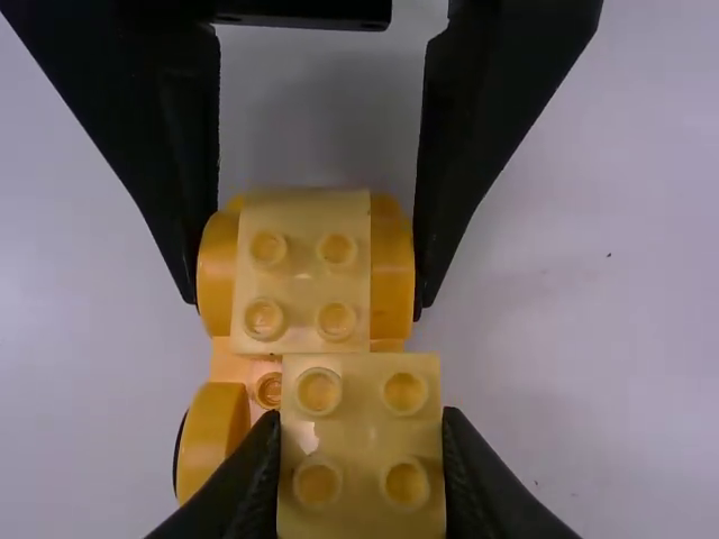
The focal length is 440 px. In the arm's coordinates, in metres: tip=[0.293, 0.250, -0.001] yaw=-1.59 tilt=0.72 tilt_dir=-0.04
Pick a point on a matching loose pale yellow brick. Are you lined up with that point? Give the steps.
Matching loose pale yellow brick: pixel (360, 449)
Where the gripper would land if it went straight down: (364, 436)
Offset right in the image ≈ -0.001 m
Offset up in the image ≈ -0.001 m
Image right, in the arm's axes = (cos(yaw), sin(yaw)) = (cos(-1.59), sin(-1.59)) = (-0.019, -1.000)
Image up, in the arm's axes = (-sin(yaw), cos(yaw)) = (1.000, -0.019)
Move = offset right × image right + offset up × image up = -0.001 × (-0.019, -1.000) + (-0.001) × (1.000, -0.019) = (-0.001, 0.001) m
New position = tip + move = (0.293, 0.250) + (-0.001, 0.001) = (0.292, 0.251) m
Length of the move = √((-0.001)² + 0.001²) = 0.001 m
Lined up (within 0.02 m)? 0.001 < 0.02, so yes
